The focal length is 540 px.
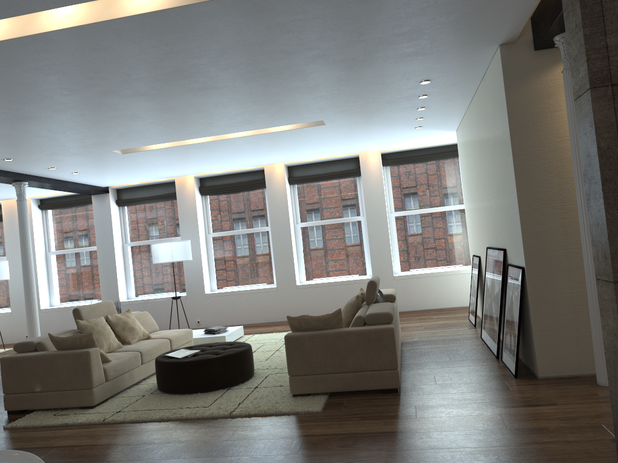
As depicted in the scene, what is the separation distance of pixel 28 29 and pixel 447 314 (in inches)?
290

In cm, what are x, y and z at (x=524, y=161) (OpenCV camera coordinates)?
(192, -62, 476)

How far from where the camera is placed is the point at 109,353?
6164mm

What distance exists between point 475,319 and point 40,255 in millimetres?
8896

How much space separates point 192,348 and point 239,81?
9.81 ft

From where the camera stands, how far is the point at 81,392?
5.23 meters

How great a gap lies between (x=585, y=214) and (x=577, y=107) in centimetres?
167

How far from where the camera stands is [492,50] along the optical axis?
4953mm

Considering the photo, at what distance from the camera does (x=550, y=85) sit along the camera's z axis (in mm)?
4731

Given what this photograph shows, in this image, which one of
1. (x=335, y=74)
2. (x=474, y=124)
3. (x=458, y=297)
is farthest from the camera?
(x=458, y=297)

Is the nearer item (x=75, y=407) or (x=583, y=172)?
(x=583, y=172)

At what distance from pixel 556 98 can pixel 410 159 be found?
17.6 feet

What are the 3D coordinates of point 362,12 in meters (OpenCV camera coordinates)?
(0.38, -1.57, 3.82)

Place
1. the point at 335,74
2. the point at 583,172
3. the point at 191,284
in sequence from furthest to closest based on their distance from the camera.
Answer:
the point at 191,284
the point at 335,74
the point at 583,172

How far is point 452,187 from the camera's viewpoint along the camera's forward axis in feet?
33.1

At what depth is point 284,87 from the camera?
5384 millimetres

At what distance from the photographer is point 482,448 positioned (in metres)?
3.35

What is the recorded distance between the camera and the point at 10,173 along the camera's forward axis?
8165 millimetres

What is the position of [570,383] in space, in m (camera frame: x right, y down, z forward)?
(2.19, 1.28, 4.48)

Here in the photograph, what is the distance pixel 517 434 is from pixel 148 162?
690 cm

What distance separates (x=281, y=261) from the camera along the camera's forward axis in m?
10.3

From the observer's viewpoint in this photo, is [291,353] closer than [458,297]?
Yes

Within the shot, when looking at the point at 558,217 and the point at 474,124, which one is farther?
the point at 474,124
